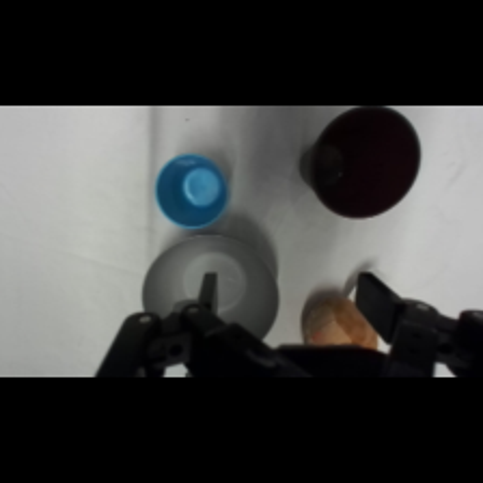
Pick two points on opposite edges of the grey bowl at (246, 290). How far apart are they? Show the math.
Real size ≈ 16.4 cm
Edge pixels: (152, 267), (276, 294)
Size in pixels = √((276 − 152)² + (294 − 267)²) = 127 px
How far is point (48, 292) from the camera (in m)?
0.405
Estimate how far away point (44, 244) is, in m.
0.385
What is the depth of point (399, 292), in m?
0.393
